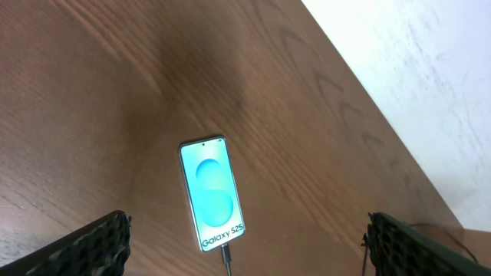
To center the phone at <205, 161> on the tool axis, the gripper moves 57 mm left and 105 mm down.
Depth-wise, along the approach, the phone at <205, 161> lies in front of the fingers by 220 mm.
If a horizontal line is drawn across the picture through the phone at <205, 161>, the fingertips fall below it.
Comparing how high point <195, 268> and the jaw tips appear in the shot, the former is lower.
